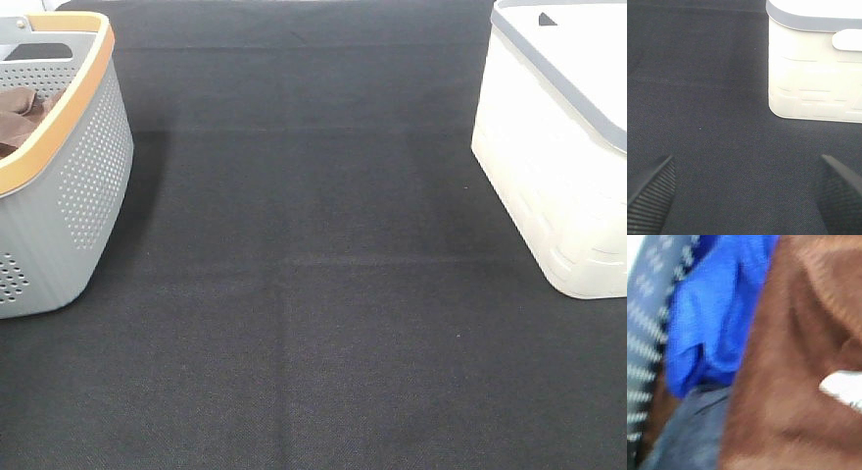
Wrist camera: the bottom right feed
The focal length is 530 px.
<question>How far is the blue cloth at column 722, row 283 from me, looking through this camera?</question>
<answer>25.5cm from the camera.</answer>
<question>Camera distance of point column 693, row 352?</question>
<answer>About 26.1cm from the camera.</answer>
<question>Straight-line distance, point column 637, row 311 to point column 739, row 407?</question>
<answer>~6.1cm</answer>
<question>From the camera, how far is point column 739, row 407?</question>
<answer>That's 22.9cm.</answer>
